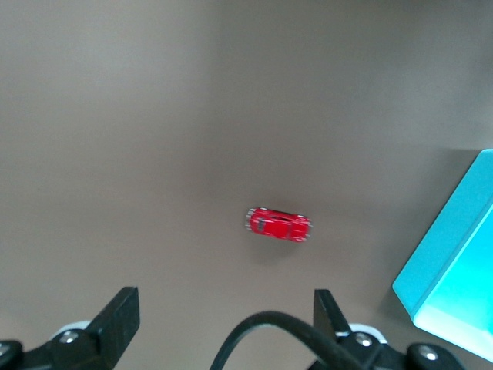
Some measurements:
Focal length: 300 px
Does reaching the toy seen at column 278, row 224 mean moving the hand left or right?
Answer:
right
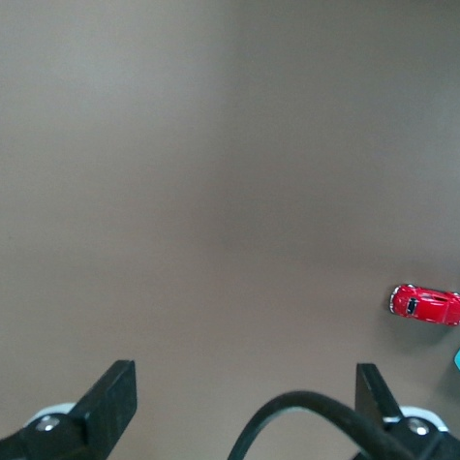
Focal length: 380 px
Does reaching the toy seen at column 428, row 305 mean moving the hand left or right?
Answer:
right
